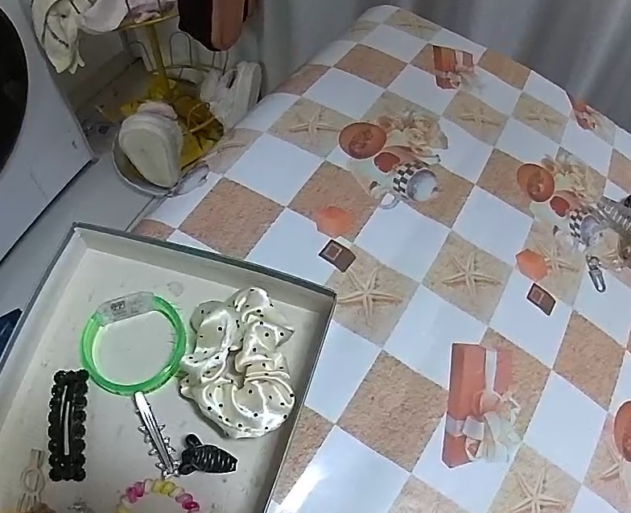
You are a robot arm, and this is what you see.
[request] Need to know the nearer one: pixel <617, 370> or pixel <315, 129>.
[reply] pixel <617, 370>
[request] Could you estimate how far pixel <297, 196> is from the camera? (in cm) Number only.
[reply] 42.4
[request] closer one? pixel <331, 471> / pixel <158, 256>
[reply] pixel <331, 471>
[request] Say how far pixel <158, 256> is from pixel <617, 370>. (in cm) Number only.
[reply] 39.2
